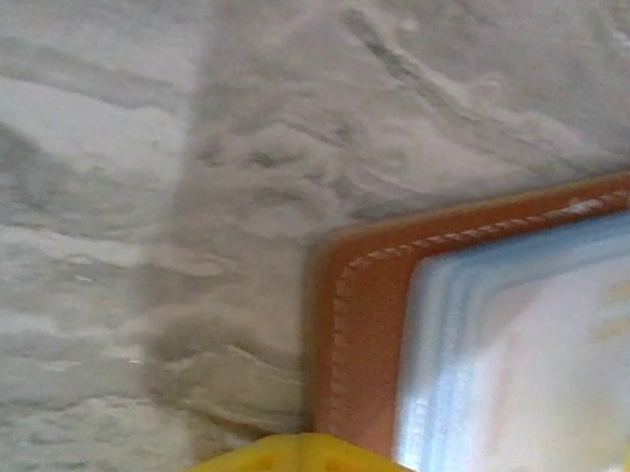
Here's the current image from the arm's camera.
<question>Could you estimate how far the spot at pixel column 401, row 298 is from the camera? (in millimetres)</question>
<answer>The spot at pixel column 401, row 298 sits about 87 mm away.</answer>
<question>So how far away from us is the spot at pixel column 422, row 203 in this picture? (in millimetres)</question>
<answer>Depth: 85 mm.</answer>
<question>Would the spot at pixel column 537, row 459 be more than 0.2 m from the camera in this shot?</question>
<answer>no</answer>
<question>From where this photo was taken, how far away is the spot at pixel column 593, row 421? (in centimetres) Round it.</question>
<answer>Somewhere near 12 cm.</answer>
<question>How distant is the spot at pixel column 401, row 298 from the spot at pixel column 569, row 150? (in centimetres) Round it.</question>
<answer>Estimated: 4 cm.</answer>
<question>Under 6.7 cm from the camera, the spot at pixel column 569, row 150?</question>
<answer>no</answer>
